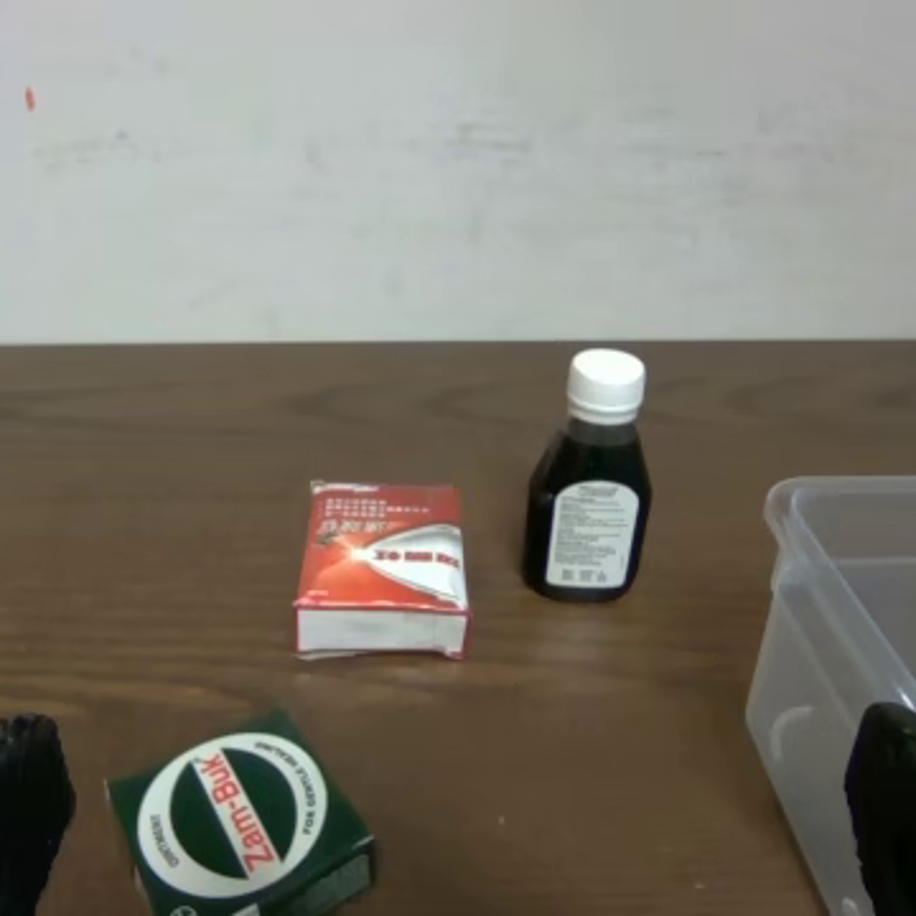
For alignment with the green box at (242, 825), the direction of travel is left.
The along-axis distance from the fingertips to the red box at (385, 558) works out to 8.7in.
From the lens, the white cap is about 12.9in away.
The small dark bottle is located 10.0in from the end effector's fingertips.
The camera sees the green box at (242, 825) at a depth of 9.5in.
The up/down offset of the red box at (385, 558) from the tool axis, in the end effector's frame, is 4.6in down.
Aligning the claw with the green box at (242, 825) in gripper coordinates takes 2.2in left and 5.2in down.
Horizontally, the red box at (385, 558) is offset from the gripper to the left.
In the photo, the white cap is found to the right of the gripper.
